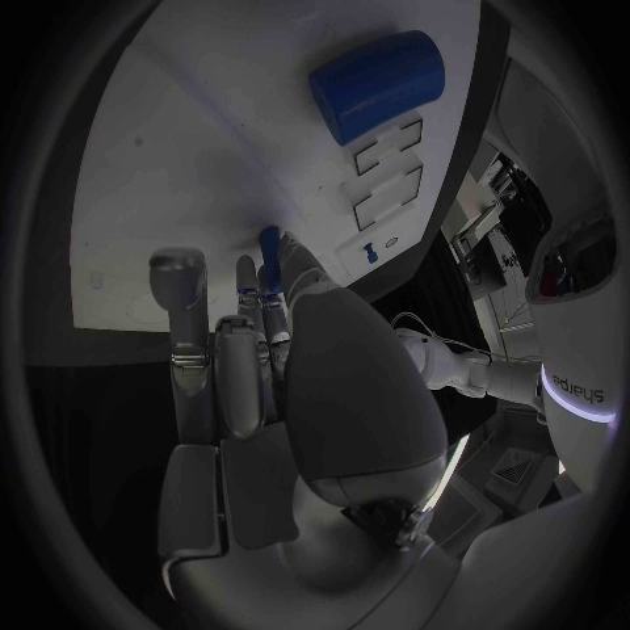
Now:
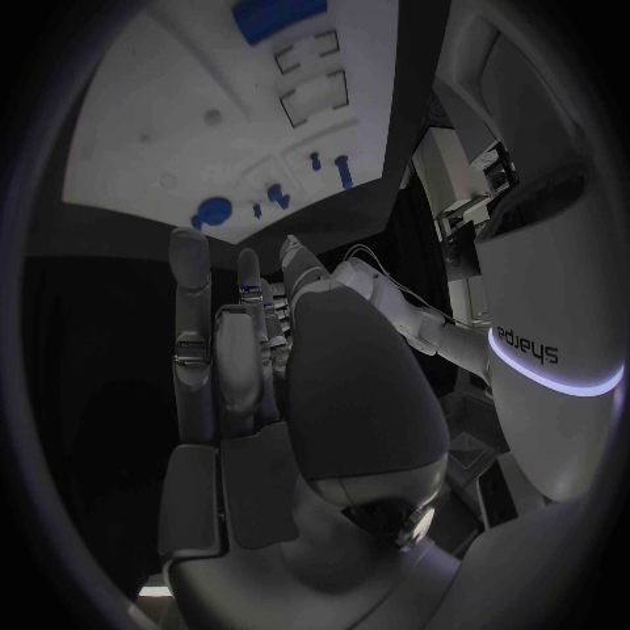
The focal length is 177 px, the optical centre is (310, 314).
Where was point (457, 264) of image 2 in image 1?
[479, 282]
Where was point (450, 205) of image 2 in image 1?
[463, 226]
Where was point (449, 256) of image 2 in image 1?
[470, 276]
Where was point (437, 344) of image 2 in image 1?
[486, 385]
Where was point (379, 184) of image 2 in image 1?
[416, 247]
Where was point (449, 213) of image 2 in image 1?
[462, 234]
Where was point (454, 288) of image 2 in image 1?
[476, 303]
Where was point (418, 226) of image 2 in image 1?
[435, 257]
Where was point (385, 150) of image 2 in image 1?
[428, 219]
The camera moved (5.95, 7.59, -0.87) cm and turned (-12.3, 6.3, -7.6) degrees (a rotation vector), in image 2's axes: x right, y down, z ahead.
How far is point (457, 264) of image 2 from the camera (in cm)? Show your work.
Same point in image 1: (479, 282)
Lens distortion: too large to triangulate
Depth ≈ 122.7 cm
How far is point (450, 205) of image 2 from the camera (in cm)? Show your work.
Same point in image 1: (463, 226)
Lens distortion: too large to triangulate
Depth ≈ 105.4 cm
